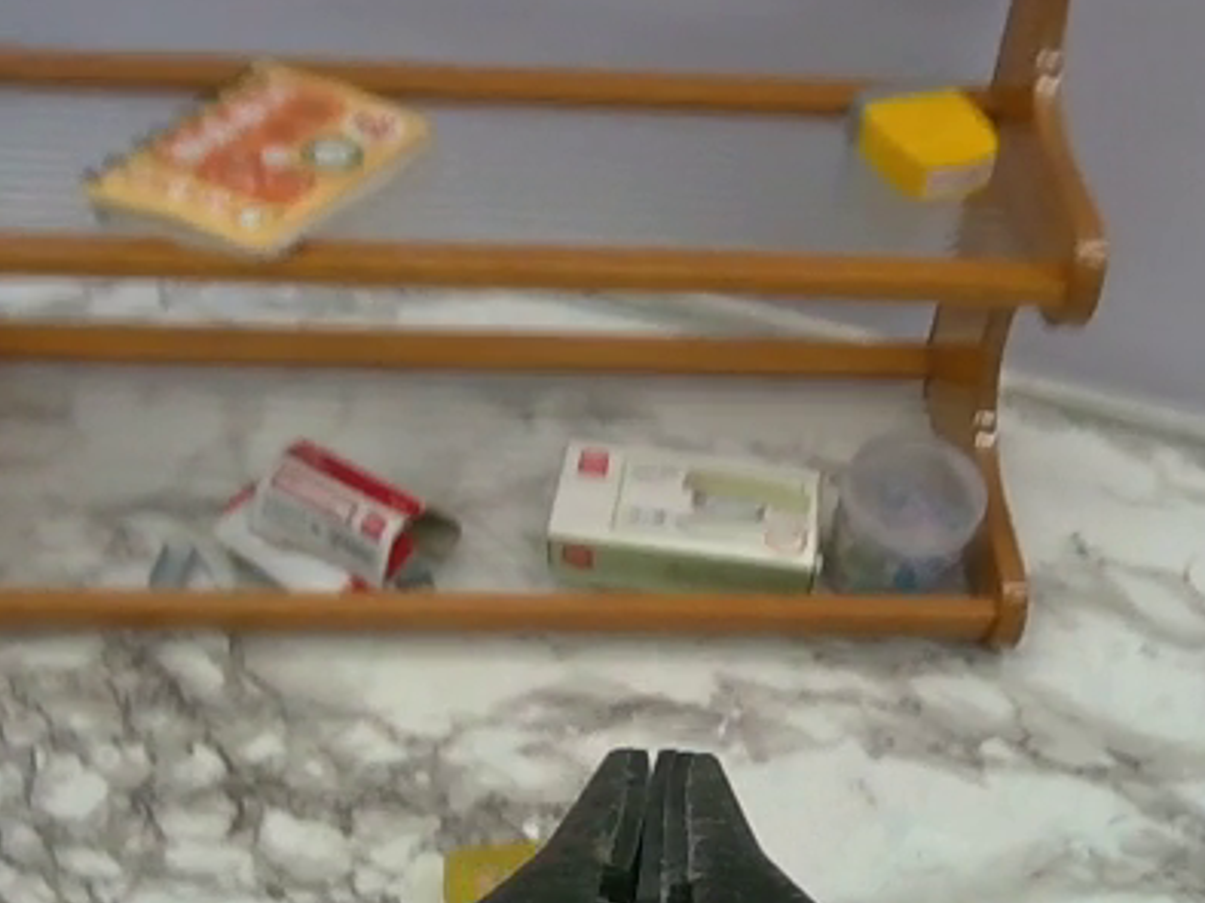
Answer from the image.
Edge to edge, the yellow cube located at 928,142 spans 5.2 centimetres.
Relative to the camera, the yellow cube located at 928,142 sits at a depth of 44.6 centimetres.
